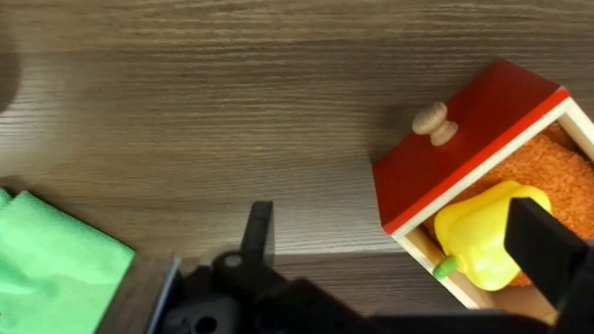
Prompt: Give the depth of the surface at [573, 143] relative to the camera. Answer in a sentence.
Response: The estimated depth of the surface at [573, 143] from the camera is 248 mm.

Prompt: Guess how far the surface at [167, 254] is from the lens. Answer in a sentence.
Response: Seen from the camera, the surface at [167, 254] lies at a depth of 366 mm.

Prompt: Nearer to camera: the surface at [409, 142], or the surface at [439, 133]? Answer in a sentence.
Response: Out of the surface at [409, 142] and the surface at [439, 133], closest to the camera is the surface at [439, 133].

Prompt: How far off is the surface at [589, 14] from whoever took this picture? Answer in a sentence.
Response: From the lens, the surface at [589, 14] is about 266 mm away.

Prompt: Tell me the distance from the viewpoint to the surface at [105, 1]. Answer in a sentence.
Response: In this image, the depth of the surface at [105, 1] is roughly 281 mm.

Prompt: What depth does the camera see the surface at [487, 47] at? Answer in a sentence.
Response: Measured from the camera, the surface at [487, 47] is 278 mm away.

